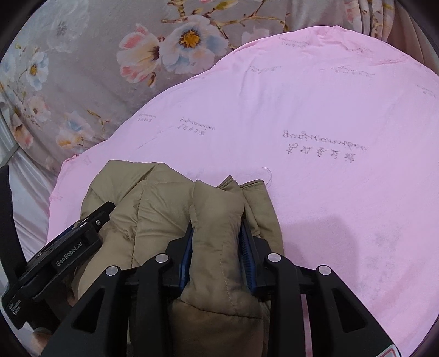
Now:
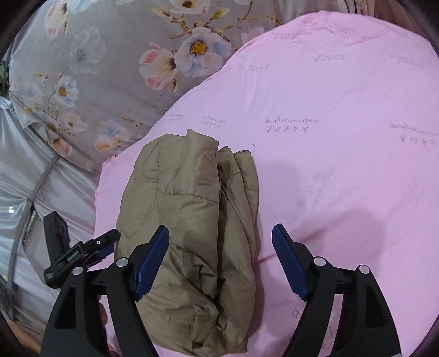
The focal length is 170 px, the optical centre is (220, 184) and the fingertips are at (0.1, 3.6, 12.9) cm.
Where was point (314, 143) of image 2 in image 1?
[365, 180]
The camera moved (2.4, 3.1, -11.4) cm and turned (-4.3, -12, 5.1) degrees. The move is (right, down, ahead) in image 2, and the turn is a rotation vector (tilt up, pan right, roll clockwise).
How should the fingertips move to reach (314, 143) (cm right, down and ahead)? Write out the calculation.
Match in image 1: (365, 180)
Lens distortion: too large to triangulate
Depth by eye ≈ 19.2 cm
Right of the camera ≈ 12.2 cm
Down from the camera ≈ -5.3 cm
Offset = (right, down, depth) - fingertips = (12.2, -5.3, 19.2) - (0.1, 3.6, 12.9) = (12.1, -8.9, 6.3) cm
Between the fingers? no
